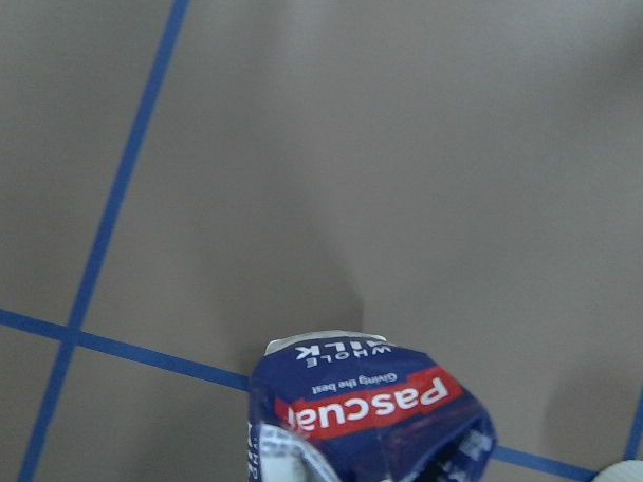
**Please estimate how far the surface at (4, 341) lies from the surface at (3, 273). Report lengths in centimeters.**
Roughly 4.6 cm in a straight line.

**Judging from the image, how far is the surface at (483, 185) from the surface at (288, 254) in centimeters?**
About 14.5 cm.

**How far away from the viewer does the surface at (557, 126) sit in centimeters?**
It's about 34.8 cm away.

